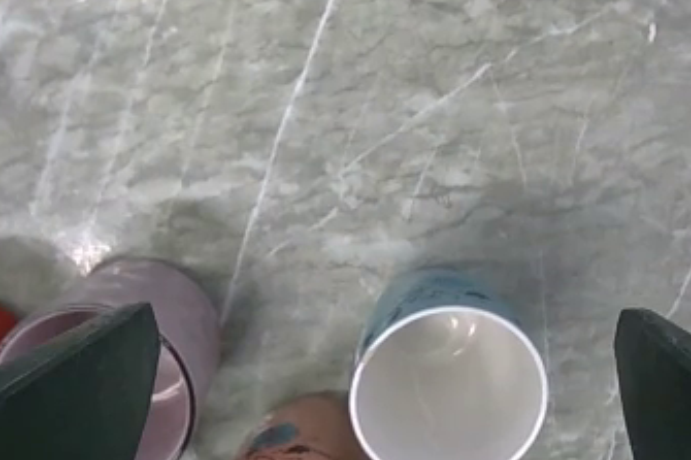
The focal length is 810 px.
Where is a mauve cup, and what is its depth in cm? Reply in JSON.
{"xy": [120, 281], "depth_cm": 36.9}
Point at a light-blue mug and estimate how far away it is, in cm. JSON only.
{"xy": [450, 388], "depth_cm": 41.1}
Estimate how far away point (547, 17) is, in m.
0.402
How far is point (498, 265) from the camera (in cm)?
43.0
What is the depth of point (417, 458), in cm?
35.0
